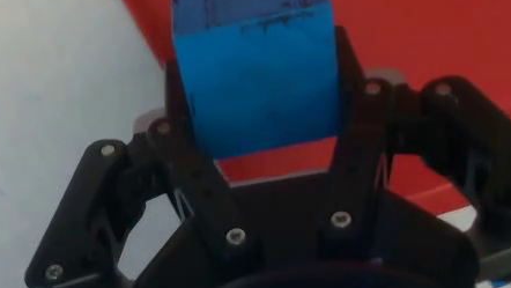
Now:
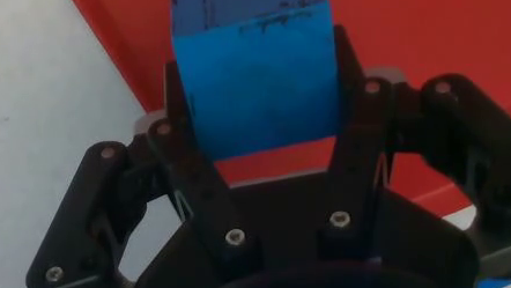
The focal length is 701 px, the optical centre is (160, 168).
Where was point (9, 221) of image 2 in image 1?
[31, 203]
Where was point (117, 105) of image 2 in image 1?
[146, 91]
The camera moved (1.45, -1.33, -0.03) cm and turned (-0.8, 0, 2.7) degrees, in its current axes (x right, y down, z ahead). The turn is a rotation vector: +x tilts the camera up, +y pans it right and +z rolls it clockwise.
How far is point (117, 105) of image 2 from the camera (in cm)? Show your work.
In image 1: (146, 91)
Lens distortion: small
With the camera's turn undone = (146, 91) rotated by (0.8, 0, -2.7) degrees = (142, 82)
Parallax in x = 142 - 117 = 25 px
Pixels from centre = 142 - 160 = -18 px
Depth = (focal length × move right - pixels from centre × move ahead) / parallax = (701 × 1.45 - (-18) × (-0.03)) / 25 = (1016.45 - 0.54) / 25 = 1015.91 / 25 = 40.6 cm
